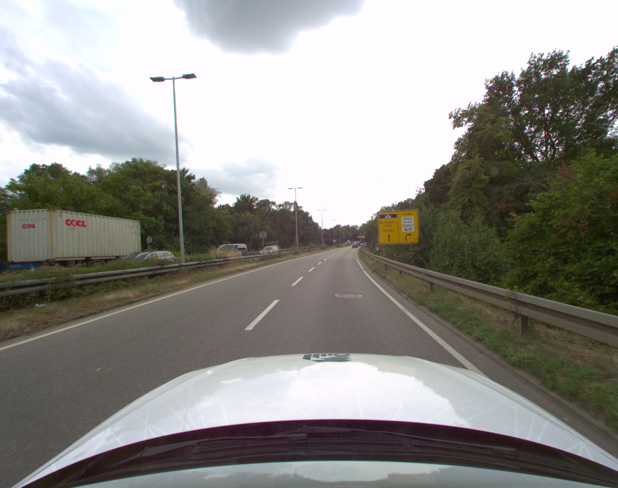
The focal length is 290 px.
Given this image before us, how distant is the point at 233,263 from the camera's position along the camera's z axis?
67.8ft

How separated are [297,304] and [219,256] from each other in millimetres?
13032

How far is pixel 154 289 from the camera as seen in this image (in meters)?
9.54

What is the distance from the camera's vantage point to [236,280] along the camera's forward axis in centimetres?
1334

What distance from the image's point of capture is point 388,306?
7402mm

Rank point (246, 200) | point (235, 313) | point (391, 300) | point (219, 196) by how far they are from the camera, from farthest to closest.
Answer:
point (246, 200), point (219, 196), point (391, 300), point (235, 313)

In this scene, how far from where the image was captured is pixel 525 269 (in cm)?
896

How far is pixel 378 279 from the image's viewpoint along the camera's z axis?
12997 mm

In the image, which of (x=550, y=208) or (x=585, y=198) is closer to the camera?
(x=585, y=198)

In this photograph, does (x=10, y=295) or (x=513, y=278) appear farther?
(x=513, y=278)

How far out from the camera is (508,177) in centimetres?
2264

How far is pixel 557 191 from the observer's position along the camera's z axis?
8078mm

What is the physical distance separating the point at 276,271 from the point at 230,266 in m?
4.26

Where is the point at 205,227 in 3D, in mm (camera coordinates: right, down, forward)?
(-16705, -2567, 47970)

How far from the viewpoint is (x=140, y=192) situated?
125 ft

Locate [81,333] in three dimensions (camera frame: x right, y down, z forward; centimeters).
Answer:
(-403, 158, 535)

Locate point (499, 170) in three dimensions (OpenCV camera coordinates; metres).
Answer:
(15.16, -5.75, 22.34)

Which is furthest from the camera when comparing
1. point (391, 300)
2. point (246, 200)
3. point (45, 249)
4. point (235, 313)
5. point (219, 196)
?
point (246, 200)

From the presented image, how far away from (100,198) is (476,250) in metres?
42.4

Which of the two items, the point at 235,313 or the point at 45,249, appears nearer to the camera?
the point at 235,313

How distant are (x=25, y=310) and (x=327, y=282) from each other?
29.1 feet

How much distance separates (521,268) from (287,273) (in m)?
10.8

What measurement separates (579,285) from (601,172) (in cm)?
323
